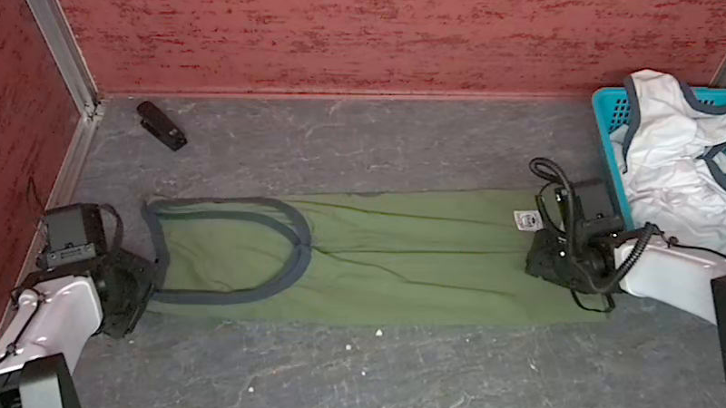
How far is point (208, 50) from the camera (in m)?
1.186
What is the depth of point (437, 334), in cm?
94.4
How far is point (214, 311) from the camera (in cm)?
93.4
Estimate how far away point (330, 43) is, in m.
1.170
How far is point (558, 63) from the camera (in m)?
1.213
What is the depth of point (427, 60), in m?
1.201
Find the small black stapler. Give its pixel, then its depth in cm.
(151, 116), 117.1 cm
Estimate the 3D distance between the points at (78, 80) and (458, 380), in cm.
86.4
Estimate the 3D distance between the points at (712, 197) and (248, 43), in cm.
81.2
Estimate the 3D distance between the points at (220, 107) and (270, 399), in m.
0.566
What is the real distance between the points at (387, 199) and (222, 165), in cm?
29.4
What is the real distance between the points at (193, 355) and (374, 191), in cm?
38.6
